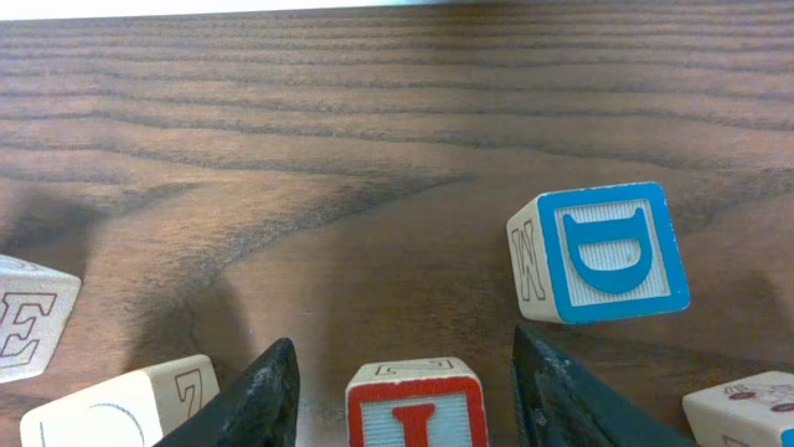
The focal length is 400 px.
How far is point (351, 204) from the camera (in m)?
0.128
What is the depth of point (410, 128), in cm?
13.4
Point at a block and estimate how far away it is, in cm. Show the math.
Location: (591, 236)
Edges: (588, 188), (605, 319)
Span in the image = √((605 − 588)² + (319 − 188)²) = 132 px
True span ≈ 3.0 cm
Depth = focal length × true span / span in the image = 400 × 3.0 / 132 = 9.1 cm
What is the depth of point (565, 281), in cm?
9.1
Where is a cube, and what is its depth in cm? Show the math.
Location: (40, 289)
Edges: (40, 266), (40, 373)
Span in the image = 373 − 266 = 107 px
True span ≈ 3.2 cm
Depth = focal length × true span / span in the image = 400 × 3.2 / 107 = 12.0 cm
